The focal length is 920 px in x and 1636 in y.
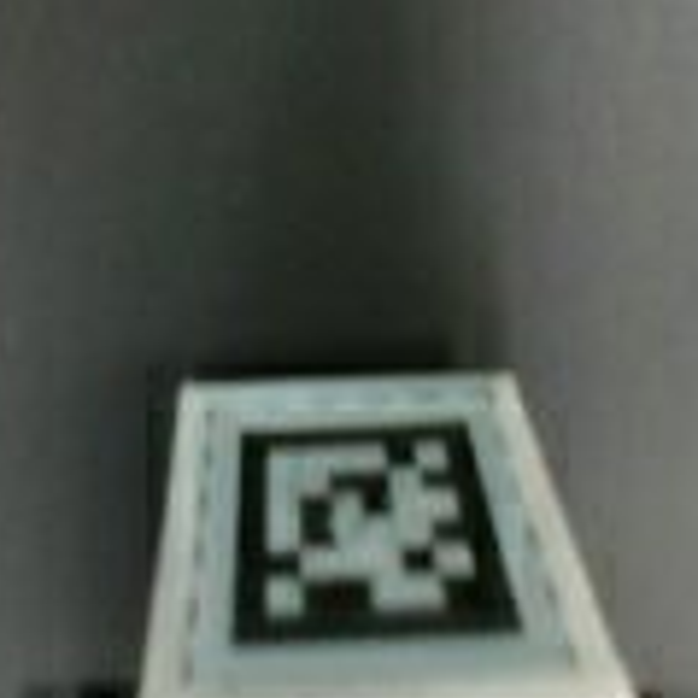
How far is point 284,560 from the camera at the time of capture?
2.60 inches

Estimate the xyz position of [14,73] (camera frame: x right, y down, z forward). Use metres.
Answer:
(-0.030, -0.014, 0.081)

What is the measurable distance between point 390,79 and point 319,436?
0.070ft

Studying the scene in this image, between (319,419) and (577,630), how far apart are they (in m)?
0.024

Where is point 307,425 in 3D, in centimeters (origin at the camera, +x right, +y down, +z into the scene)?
(-0.3, 0.4, 7.6)

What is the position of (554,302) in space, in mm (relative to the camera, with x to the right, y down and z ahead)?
(20, -3, 90)

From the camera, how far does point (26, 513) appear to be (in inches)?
3.51

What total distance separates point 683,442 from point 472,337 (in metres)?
0.022

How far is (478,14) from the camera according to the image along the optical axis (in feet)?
0.276

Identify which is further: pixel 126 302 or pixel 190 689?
pixel 126 302

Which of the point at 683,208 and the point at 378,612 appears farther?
the point at 683,208

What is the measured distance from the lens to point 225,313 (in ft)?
0.286

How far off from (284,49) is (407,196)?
0.014 meters

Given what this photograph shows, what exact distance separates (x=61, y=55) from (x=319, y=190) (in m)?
0.024

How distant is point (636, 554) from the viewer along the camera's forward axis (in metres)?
0.096

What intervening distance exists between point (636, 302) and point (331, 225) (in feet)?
0.098

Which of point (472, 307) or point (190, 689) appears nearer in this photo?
point (190, 689)

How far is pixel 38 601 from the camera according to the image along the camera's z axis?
0.298 feet

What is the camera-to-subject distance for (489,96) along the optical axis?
86 millimetres

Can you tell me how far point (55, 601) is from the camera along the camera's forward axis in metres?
0.091

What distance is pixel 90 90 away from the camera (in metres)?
0.082
